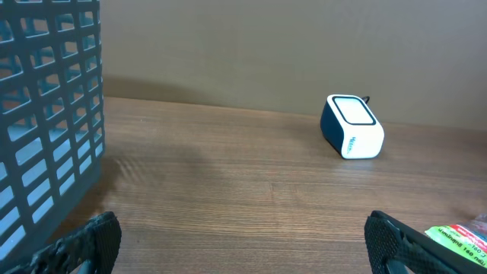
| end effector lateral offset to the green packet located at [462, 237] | right: 0.273 metres |
